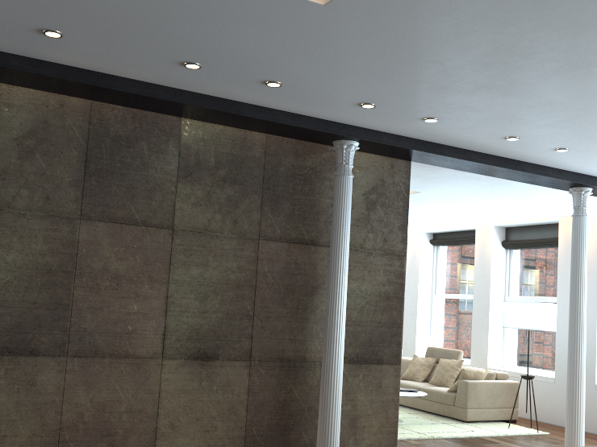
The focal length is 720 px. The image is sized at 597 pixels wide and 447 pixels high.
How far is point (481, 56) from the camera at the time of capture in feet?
13.8

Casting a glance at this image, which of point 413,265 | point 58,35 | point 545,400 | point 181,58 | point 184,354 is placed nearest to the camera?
point 58,35

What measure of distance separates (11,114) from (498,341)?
354 inches

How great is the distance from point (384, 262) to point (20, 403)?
3.29 m

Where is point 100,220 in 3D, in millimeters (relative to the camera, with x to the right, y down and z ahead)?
(-1478, -24, 5310)

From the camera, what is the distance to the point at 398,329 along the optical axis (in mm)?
6591

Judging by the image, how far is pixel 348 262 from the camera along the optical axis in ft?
19.8

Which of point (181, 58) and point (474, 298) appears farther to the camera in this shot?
point (474, 298)

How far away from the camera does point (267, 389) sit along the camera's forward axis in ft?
19.3

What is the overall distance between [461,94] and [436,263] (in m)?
8.86

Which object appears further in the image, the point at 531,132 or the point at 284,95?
the point at 531,132

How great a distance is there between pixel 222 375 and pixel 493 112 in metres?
2.92

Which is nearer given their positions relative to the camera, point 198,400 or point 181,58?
point 181,58

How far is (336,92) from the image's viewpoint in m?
5.08

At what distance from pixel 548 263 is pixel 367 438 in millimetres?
6051

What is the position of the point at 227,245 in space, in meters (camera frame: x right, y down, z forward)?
(-0.57, 0.18, 5.80)

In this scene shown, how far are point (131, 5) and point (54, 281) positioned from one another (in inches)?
88.5

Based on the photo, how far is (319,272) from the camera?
6.21 meters

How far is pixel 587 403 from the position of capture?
991 centimetres

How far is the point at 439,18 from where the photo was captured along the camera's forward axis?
3701 mm

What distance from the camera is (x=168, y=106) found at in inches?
211

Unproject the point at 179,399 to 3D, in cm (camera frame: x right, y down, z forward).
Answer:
(-92, 137, 552)

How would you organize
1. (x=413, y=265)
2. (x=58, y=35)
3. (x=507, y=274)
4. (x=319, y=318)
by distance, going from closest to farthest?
(x=58, y=35) < (x=319, y=318) < (x=507, y=274) < (x=413, y=265)
